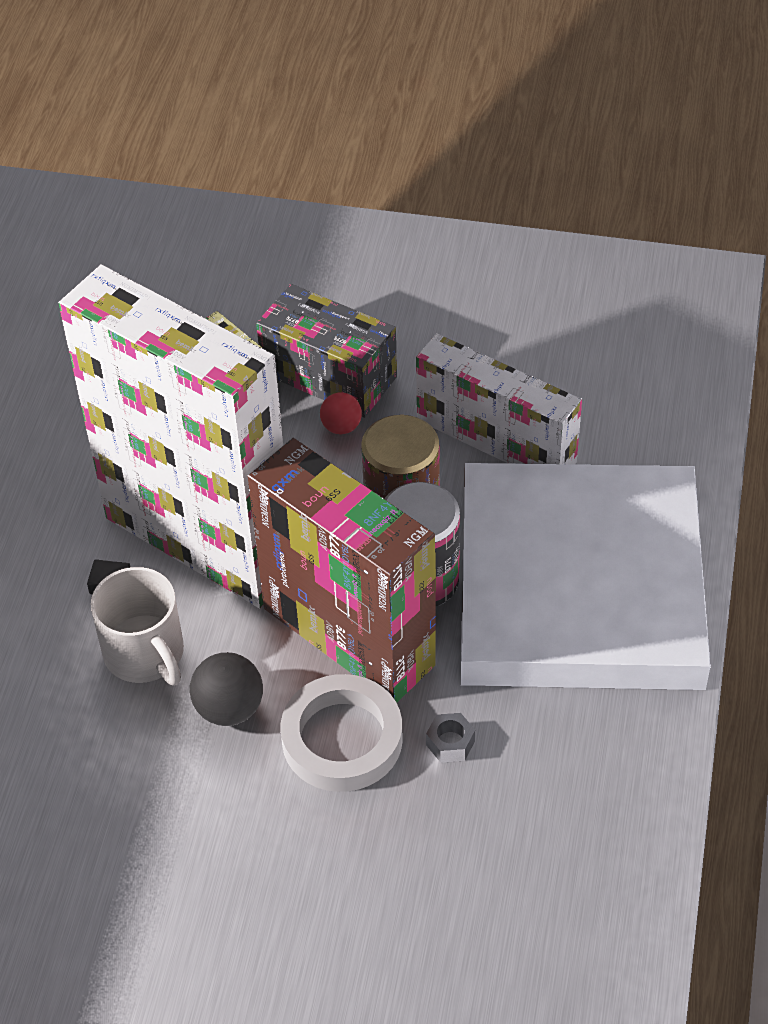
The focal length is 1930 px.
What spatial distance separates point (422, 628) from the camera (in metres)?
1.738

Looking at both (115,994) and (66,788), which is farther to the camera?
(66,788)

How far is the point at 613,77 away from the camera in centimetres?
355.9

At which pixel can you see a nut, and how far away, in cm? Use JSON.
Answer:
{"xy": [454, 726], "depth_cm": 175.5}

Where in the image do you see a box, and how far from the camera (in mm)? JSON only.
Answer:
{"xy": [174, 423], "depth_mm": 1707}

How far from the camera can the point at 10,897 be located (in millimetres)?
1670

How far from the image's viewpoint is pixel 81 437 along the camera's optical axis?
1.993 metres

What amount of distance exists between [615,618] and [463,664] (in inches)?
5.85

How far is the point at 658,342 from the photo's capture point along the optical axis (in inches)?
80.99

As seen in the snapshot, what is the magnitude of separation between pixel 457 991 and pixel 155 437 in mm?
554

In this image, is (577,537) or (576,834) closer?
(576,834)

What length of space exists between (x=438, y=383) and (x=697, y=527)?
0.295 m

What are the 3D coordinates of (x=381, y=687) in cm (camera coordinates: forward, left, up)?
(176.6, 0.2, -16.0)

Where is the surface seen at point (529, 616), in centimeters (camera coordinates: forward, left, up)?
(179.1, -13.5, -9.7)

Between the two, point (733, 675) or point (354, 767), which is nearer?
point (354, 767)

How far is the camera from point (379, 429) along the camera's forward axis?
1.845 meters

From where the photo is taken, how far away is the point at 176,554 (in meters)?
1.883

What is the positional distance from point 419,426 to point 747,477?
4.052 ft

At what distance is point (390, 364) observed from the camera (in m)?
2.004
